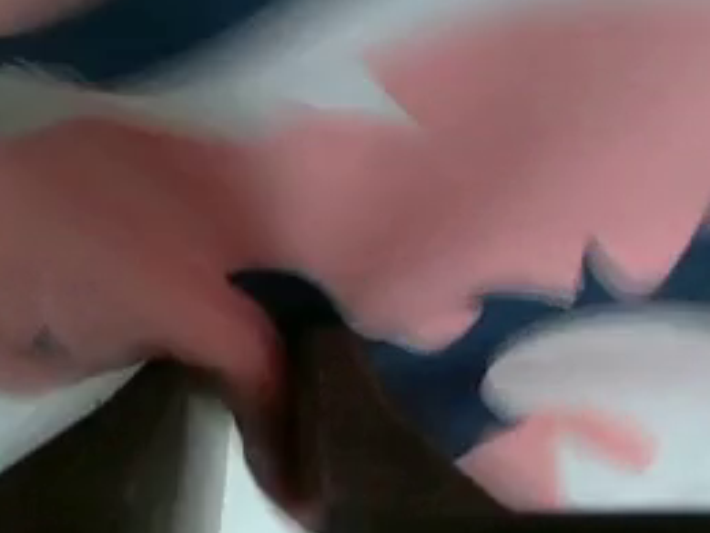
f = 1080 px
nearest pick (the spot at pixel (83, 455), the shorts @ (539, 50)) ... the spot at pixel (83, 455)
the spot at pixel (47, 233) compared to the spot at pixel (591, 332), nearer ... the spot at pixel (47, 233)
camera depth of the spot at pixel (222, 375) ... 13.8 centimetres
range the spot at pixel (83, 455) to the shorts @ (539, 50) ... 7.4 centimetres
far object the spot at pixel (55, 250) vs the spot at pixel (468, 228) ... the spot at pixel (468, 228)
Distance (the spot at pixel (47, 233), the spot at pixel (468, 228)) ... 6.1 centimetres
the spot at pixel (195, 334) observed depth ... 13.7 centimetres
